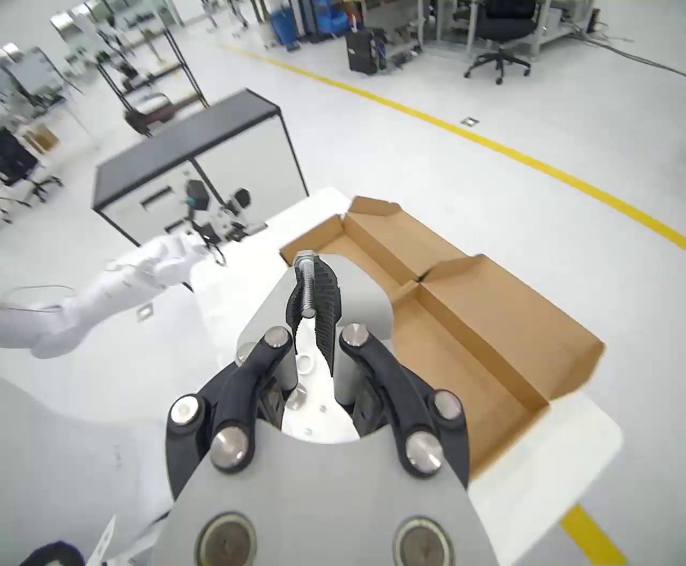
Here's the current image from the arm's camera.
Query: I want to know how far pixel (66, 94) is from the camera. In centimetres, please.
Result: 347 centimetres.
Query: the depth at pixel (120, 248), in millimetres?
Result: 2208 millimetres.
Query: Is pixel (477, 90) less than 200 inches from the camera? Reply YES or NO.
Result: YES.
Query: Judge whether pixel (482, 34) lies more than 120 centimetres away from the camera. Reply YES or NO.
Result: YES.
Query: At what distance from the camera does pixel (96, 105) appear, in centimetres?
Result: 376 centimetres.
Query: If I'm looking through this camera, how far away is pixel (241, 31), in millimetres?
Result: 4391 millimetres.
